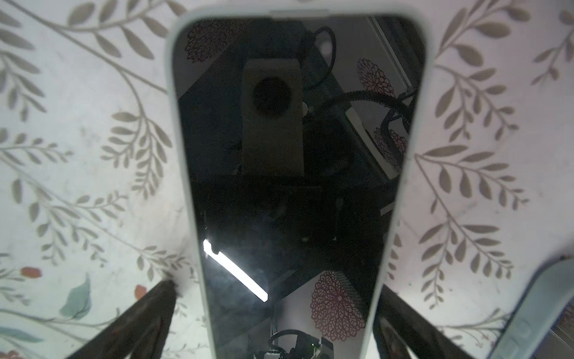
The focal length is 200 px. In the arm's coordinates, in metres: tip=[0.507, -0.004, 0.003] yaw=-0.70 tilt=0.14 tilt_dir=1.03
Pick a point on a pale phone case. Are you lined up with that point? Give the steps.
Pale phone case: pixel (186, 198)
Where the gripper would land: (268, 294)
Gap right in the picture ≈ -0.033 m
Gap up in the picture ≈ 0.045 m
Picture right, in the arm's axes = (cos(yaw), sin(yaw)) = (cos(-0.70), sin(-0.70)) = (0.765, -0.644)
Picture up, in the arm's axes = (-sin(yaw), cos(yaw)) = (0.644, 0.765)
Move = gap right × picture right + gap up × picture up = -0.033 × (0.765, -0.644) + 0.045 × (0.644, 0.765) = (0.004, 0.056) m
Goal = tip + move = (0.507, -0.004) + (0.004, 0.056) = (0.511, 0.052) m
Distance to move = √(0.004² + 0.056²) = 0.056 m
Lined up (within 0.02 m)? 0.056 ≥ 0.02, so no
